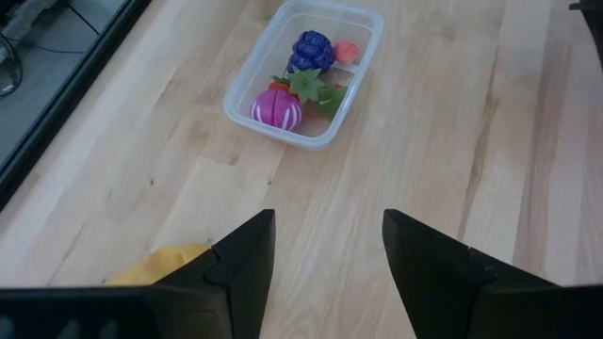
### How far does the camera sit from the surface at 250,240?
7.9 centimeters.

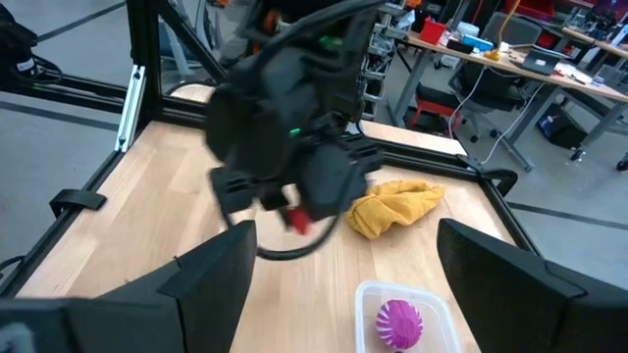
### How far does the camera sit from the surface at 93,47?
249.3 centimeters.

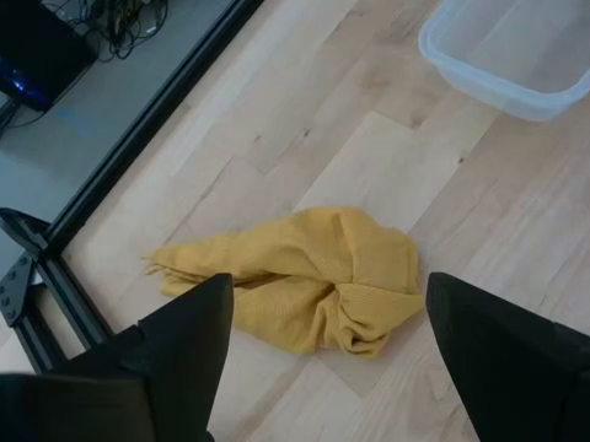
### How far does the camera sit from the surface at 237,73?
43.6 centimeters.

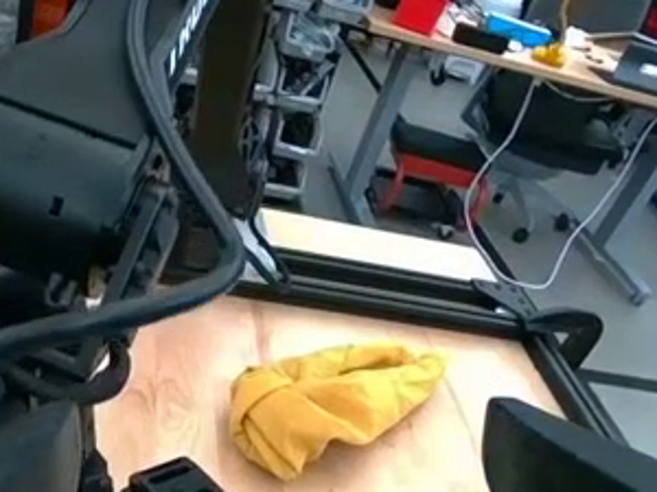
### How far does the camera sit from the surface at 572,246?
332.5 centimeters.

